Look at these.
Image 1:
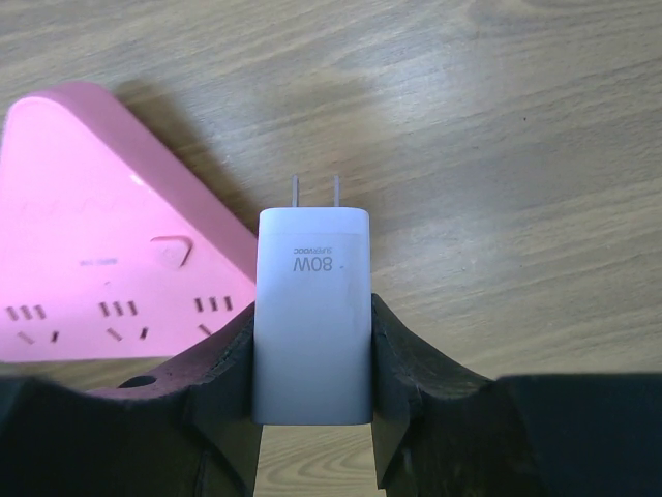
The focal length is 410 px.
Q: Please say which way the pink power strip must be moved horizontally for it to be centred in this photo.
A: Right.
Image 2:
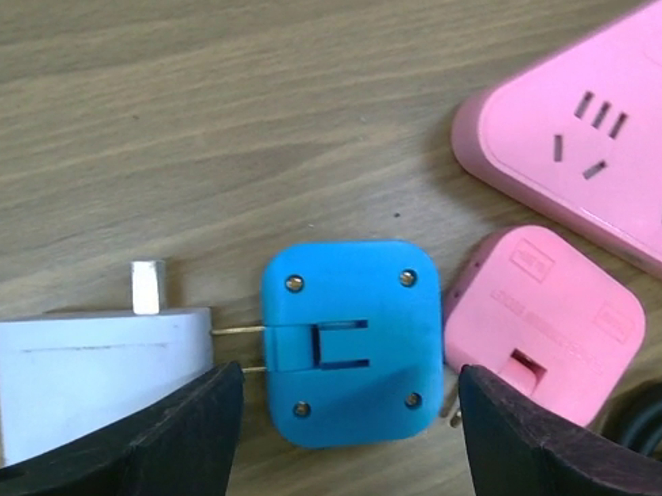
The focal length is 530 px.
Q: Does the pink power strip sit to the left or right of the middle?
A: Right.
